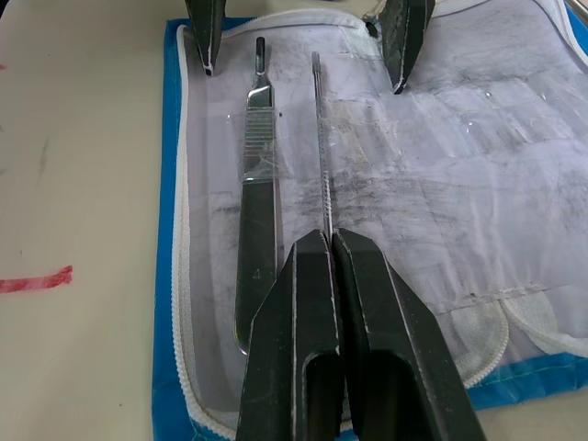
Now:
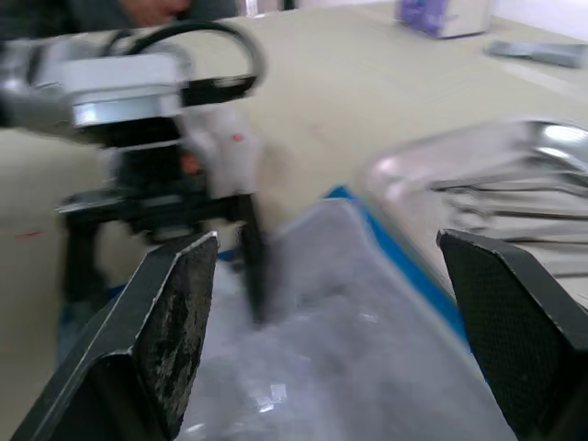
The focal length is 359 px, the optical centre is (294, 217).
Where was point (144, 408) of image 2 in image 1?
on the gripper
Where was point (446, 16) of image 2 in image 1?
out of view
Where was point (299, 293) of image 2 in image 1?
[446, 62]
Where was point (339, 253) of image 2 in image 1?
[501, 35]
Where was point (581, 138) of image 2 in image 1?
out of view
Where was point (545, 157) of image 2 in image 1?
out of view
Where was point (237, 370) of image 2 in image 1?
[362, 116]
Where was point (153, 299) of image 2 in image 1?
on the gripper
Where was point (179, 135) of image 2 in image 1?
out of view
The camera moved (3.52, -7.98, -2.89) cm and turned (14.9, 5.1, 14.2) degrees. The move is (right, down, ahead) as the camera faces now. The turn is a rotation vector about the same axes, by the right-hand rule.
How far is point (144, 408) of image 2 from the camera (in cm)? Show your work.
Match in image 1: it moves with the camera, so can't triangulate
Depth by eye ≈ 5.9 cm
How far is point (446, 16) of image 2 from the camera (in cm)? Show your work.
Match in image 1: out of view, so can't triangulate
Depth by eye ≈ 54.1 cm
